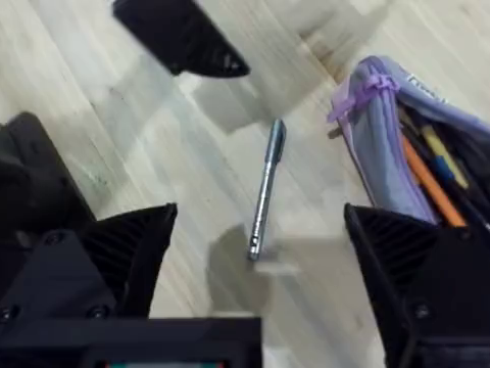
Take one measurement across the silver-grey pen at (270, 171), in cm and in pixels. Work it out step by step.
Physical span ≈ 14.3 cm
Edge pixels: (251, 260), (281, 120)
Span in the image = √((281 - 251)² + (260 - 120)²) = 143 px
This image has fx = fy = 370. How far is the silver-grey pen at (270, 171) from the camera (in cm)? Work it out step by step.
Distance from the camera = focal length × physical span / span in the image = 370 × 14.3 / 143 = 37.0 cm
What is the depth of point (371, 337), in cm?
35.0
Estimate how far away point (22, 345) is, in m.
0.098
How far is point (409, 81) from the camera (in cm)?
30.5
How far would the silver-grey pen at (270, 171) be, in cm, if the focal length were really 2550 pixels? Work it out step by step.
Distance from the camera = focal length × physical span / span in the image = 2550 × 14.3 / 143 = 255.0 cm
